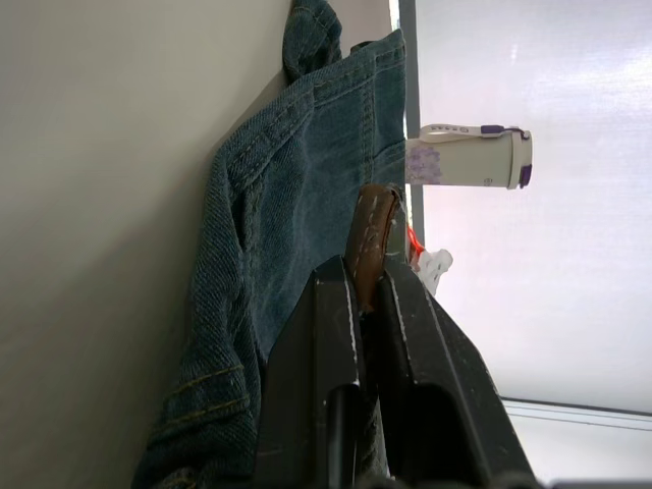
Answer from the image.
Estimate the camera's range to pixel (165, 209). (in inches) about 4.8 inches
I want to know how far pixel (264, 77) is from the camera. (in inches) about 8.2 inches
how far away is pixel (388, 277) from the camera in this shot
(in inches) about 3.2 inches
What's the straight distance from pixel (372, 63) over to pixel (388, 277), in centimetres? about 19.0 centimetres
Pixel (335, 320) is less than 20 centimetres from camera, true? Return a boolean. true
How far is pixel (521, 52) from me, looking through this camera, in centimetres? about 74.4 centimetres
